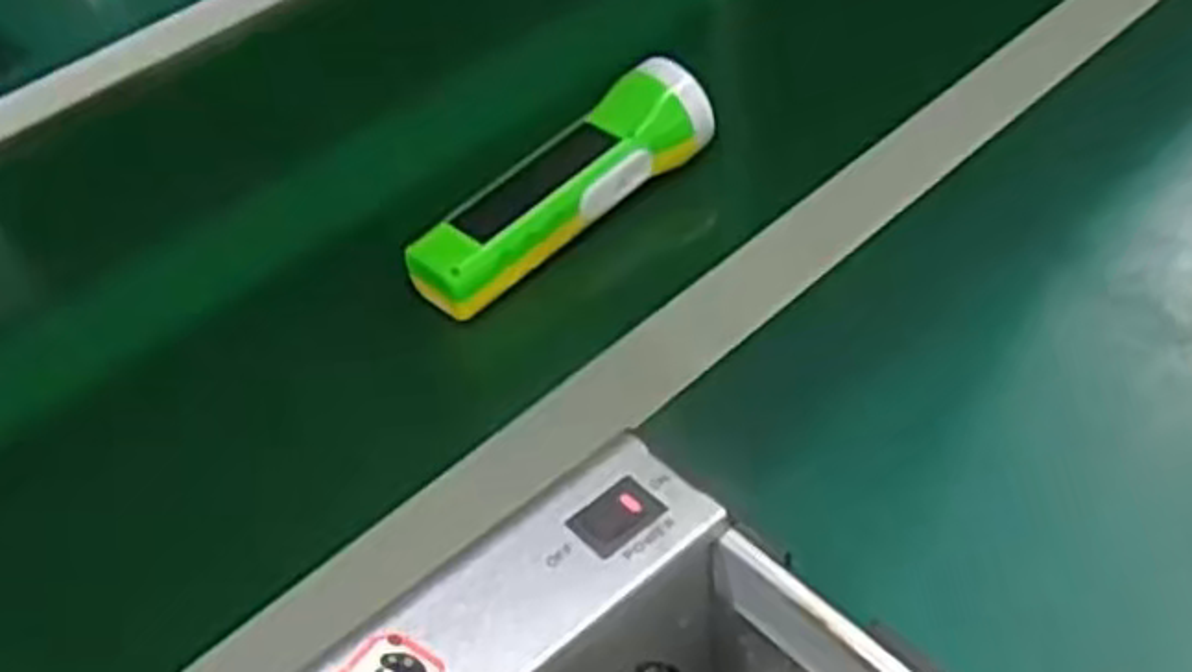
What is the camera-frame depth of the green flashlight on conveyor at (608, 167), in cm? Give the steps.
Edges: (421, 295), (701, 84)
True span across the line of sight: about 17.1 cm
Apparent span = sqrt((701 - 421)^2 + (295 - 84)^2) = 351 px
Focal length: about 1230 px
Depth = focal length * true span / apparent span = 1230 * 17.1 / 351 = 59.9 cm
